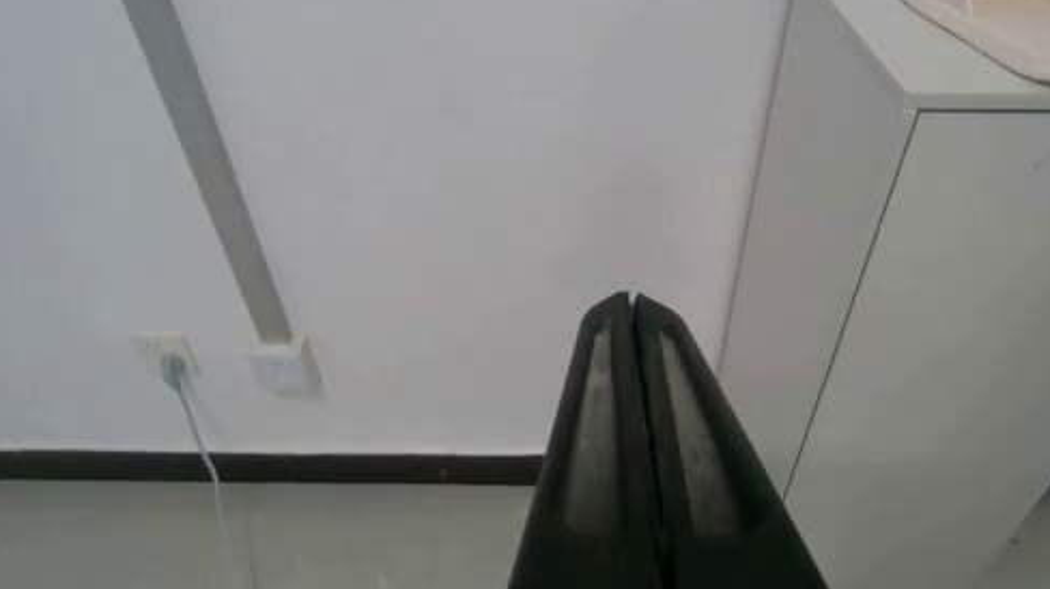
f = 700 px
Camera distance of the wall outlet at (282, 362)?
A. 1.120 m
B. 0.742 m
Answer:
B.
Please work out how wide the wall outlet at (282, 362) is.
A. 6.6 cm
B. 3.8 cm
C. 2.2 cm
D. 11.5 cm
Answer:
A.
